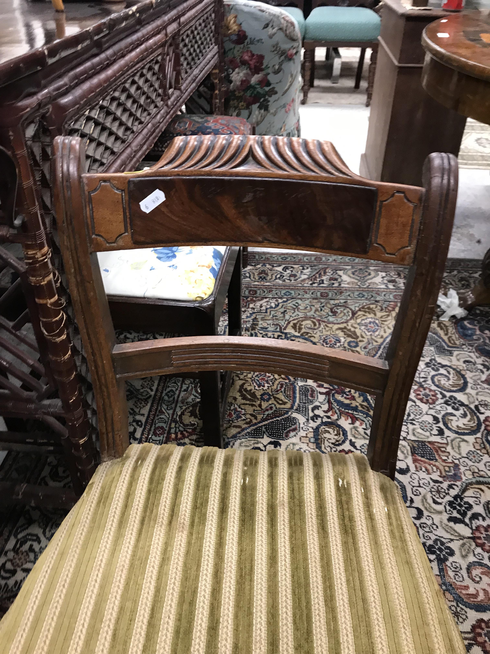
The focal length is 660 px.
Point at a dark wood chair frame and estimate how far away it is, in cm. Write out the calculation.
Pixel: (266, 218)
Edge pixels: (64, 247), (443, 270)
Apparent size = sqrt((443 - 64)**2 + (270 - 247)**2) = 380 px
Physical size ~ 45.9 cm
Depth = focal length * physical size / apparent size = 660 * 45.9 / 380 = 79.7 cm
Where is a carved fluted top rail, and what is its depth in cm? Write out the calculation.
Pixel: (253, 201)
Edge pixels: (86, 193), (421, 208)
Apparent size = sqrt((421 - 86)**2 + (208 - 193)**2) = 335 px
Physical size ~ 40.1 cm
Depth = focal length * physical size / apparent size = 660 * 40.1 / 335 = 79.0 cm
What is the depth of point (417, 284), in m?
0.788
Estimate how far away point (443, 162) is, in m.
0.738
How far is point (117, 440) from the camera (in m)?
0.930
